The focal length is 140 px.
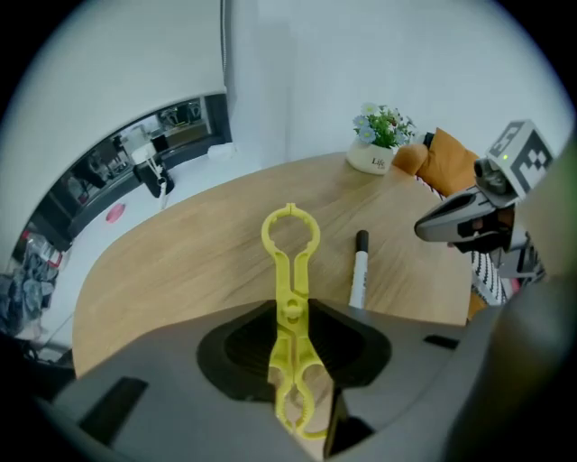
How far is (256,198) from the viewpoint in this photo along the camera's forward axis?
23.1cm

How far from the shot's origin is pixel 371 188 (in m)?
0.283

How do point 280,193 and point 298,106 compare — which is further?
point 298,106

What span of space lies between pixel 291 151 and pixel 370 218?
0.370 metres

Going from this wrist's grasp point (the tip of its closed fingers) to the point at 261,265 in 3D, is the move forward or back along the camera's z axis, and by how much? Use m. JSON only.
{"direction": "forward", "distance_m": 0.047}

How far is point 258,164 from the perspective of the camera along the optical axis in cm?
42.5

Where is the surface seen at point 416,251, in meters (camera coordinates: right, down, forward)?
(0.214, 0.035, 0.182)

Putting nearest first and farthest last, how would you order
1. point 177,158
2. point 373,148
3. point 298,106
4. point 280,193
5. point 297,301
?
point 297,301 < point 280,193 < point 373,148 < point 298,106 < point 177,158

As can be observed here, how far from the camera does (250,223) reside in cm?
19.6

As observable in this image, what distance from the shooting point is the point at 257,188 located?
9.78 inches

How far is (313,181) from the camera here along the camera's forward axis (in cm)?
27.3

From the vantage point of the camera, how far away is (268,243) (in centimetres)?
11.6

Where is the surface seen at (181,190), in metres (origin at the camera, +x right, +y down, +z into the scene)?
(-0.330, -0.120, 0.338)

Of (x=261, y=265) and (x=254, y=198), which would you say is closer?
(x=261, y=265)

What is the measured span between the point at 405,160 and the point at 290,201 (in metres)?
0.489

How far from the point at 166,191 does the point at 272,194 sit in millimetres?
351

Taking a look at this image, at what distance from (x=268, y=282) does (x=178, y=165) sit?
61.7 cm

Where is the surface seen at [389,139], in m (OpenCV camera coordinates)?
(0.242, -0.224, 0.254)

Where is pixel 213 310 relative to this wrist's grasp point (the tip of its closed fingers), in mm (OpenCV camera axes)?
(-91, 32, 11)

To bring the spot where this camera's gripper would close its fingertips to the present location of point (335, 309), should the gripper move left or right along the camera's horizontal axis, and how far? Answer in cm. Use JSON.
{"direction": "right", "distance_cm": 2.0}

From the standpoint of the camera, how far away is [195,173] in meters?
0.394

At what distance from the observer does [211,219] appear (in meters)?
0.195

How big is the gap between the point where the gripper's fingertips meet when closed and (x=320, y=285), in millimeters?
46

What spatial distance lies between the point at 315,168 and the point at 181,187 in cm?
40.4

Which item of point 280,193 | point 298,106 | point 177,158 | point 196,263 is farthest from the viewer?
point 177,158

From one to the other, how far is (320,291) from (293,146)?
18.36 inches

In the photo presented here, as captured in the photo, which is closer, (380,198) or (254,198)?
(254,198)
